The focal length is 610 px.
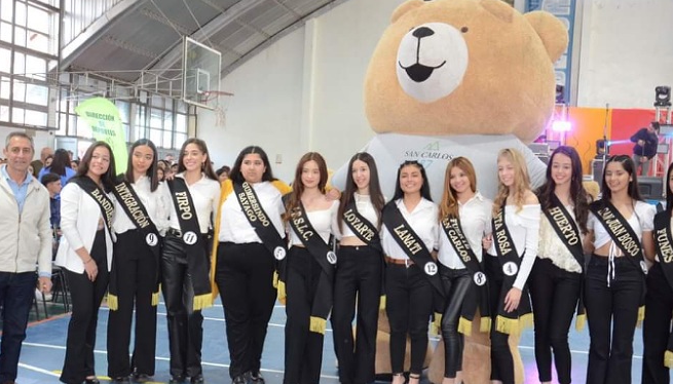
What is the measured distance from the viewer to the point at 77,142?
14047 millimetres

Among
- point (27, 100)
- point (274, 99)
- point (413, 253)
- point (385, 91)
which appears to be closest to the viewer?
point (413, 253)

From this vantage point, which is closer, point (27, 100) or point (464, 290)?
point (464, 290)

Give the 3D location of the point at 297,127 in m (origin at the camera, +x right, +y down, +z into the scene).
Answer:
(-1.17, -1.92, 18.39)

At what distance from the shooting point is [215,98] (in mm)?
16249

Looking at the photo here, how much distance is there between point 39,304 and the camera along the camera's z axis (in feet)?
20.3

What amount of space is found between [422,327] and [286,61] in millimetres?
15959

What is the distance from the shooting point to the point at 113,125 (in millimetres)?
8492

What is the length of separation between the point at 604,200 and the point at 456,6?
5.33 ft

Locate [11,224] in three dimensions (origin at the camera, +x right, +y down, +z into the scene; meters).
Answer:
(-1.69, 0.17, 3.21)

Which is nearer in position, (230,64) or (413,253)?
(413,253)

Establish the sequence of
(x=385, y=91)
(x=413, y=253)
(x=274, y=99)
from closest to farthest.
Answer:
1. (x=413, y=253)
2. (x=385, y=91)
3. (x=274, y=99)

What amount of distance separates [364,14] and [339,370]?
49.4 feet

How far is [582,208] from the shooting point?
3.18 metres

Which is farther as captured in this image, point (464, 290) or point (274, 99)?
point (274, 99)

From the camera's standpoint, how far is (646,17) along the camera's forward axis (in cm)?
1503

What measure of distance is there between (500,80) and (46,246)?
9.20ft

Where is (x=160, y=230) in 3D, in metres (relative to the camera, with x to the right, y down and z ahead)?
(-1.04, 0.23, 3.64)

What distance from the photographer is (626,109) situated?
13616mm

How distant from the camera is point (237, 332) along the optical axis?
360 cm

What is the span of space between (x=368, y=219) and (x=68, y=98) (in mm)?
13494

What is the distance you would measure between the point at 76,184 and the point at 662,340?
3.24 metres

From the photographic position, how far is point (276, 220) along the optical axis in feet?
11.8
